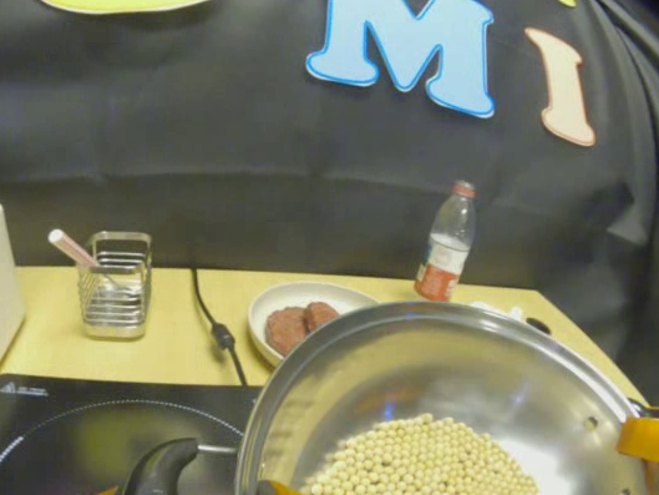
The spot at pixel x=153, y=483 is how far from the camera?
9.9 cm
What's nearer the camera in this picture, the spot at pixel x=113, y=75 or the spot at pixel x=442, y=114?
the spot at pixel x=113, y=75
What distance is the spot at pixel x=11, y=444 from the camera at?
17.6 cm
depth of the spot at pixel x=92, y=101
45.4 cm
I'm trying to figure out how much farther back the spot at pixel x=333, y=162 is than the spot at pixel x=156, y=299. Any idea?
12.8 cm
